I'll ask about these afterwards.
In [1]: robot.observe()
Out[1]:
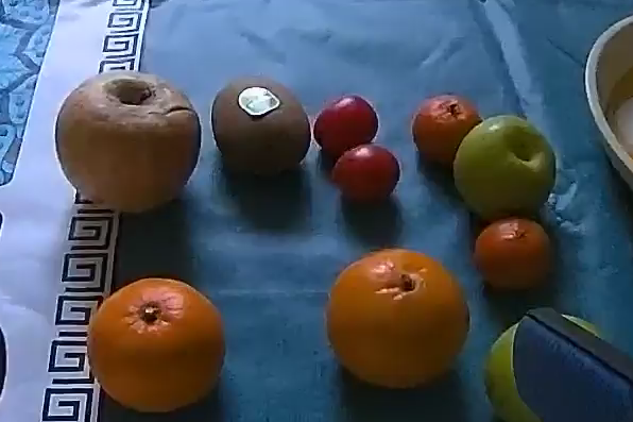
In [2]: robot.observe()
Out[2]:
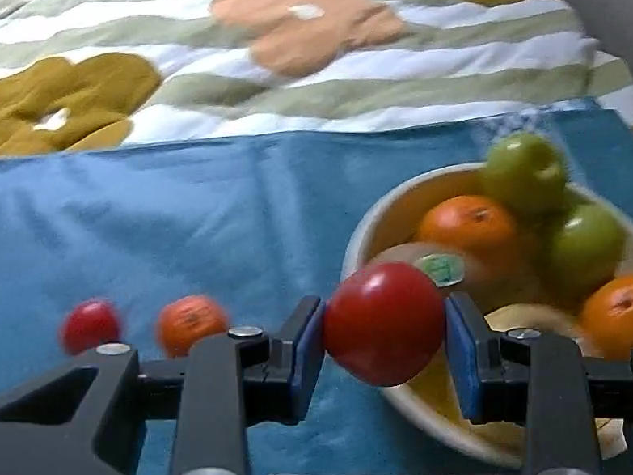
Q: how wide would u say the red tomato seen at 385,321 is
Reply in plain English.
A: 0.029 metres or so.
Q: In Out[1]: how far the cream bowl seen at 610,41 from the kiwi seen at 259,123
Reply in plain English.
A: Straight line: 0.224 metres.
